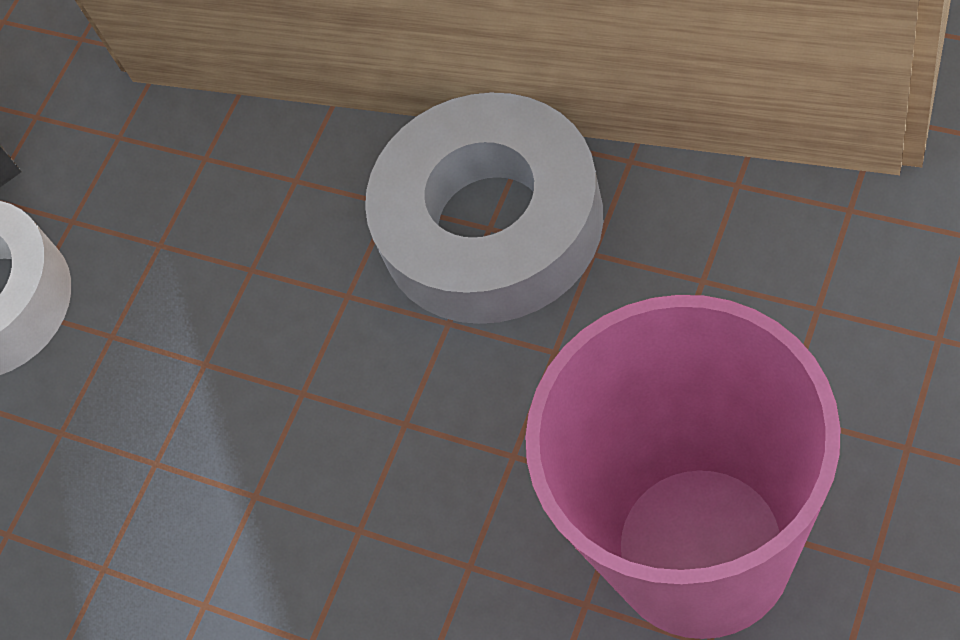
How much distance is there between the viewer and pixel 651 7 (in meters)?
0.388

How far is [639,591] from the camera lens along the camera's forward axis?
323 mm

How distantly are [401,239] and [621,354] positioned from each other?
102mm

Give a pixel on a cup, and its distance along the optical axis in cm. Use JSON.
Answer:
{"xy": [686, 457], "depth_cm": 38.7}

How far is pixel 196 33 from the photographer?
1.503 feet

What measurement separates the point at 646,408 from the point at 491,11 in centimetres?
12.0

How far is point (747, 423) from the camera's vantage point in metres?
0.363

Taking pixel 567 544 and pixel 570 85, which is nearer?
pixel 567 544

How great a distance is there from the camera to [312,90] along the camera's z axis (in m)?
0.470

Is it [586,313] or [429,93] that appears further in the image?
[429,93]

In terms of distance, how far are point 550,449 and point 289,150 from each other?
17.8 cm

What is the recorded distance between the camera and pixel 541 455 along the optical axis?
1.061 feet

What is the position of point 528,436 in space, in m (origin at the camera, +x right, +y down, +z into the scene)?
(0.011, 0.025, 0.325)

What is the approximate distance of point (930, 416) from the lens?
1.284ft

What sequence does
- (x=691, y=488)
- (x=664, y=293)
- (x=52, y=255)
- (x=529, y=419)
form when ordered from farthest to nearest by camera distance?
(x=52, y=255), (x=664, y=293), (x=691, y=488), (x=529, y=419)

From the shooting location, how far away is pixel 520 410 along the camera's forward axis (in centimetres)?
41.4

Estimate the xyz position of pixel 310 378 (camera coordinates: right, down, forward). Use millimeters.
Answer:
(-49, 17, 431)
